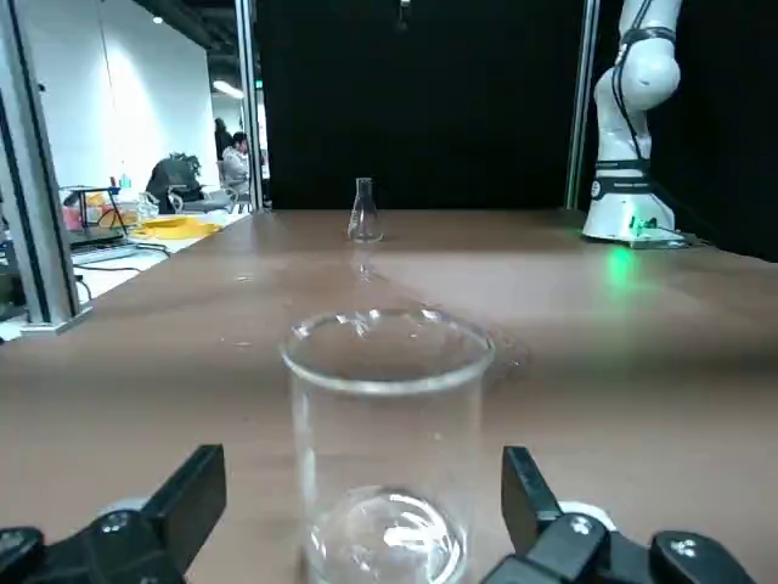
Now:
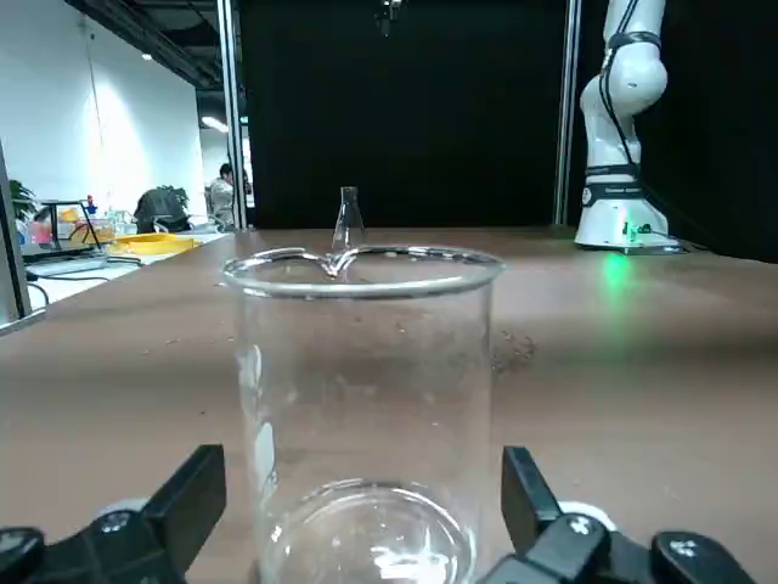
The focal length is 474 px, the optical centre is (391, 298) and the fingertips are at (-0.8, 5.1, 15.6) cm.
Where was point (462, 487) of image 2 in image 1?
[459, 497]
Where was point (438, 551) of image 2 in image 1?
[437, 545]
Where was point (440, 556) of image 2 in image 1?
[439, 549]
